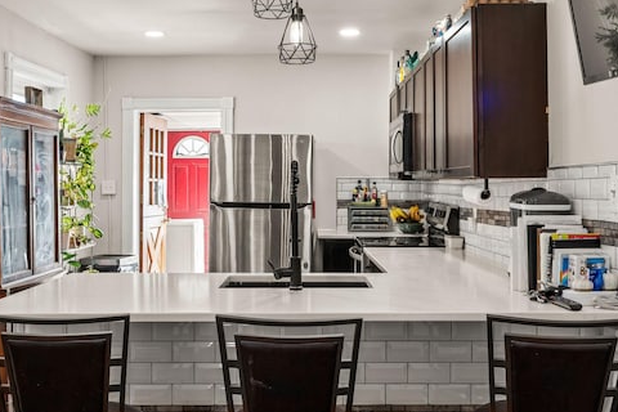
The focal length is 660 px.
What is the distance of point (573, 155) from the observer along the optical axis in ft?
8.63

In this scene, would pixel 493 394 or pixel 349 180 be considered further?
pixel 349 180

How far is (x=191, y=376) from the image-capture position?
2.37 meters

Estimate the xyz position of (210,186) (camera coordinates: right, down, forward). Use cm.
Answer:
(-71, -14, 474)

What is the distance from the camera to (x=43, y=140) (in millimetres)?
4140

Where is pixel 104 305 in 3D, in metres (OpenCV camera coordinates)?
(-0.69, 0.34, 2.25)

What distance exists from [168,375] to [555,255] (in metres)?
1.46

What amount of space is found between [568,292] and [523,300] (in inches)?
6.3

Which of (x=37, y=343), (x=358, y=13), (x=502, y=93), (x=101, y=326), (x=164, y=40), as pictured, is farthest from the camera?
(x=164, y=40)

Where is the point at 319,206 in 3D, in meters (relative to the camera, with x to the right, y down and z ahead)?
(0.10, 0.00, 5.97)

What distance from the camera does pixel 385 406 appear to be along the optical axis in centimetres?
240

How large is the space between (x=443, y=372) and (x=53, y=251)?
2.88 meters

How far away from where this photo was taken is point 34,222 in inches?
154

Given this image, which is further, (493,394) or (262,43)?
(262,43)

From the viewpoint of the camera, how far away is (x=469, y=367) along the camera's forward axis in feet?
7.86

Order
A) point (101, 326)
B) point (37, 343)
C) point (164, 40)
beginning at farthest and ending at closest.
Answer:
point (164, 40), point (101, 326), point (37, 343)

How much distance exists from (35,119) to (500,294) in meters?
2.90

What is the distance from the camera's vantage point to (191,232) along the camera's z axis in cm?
809

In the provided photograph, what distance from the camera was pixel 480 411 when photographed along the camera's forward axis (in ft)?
6.74

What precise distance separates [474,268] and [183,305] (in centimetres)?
174

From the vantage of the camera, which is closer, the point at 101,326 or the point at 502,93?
the point at 101,326

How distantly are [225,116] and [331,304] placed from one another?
12.9ft

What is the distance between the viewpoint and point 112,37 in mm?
5216
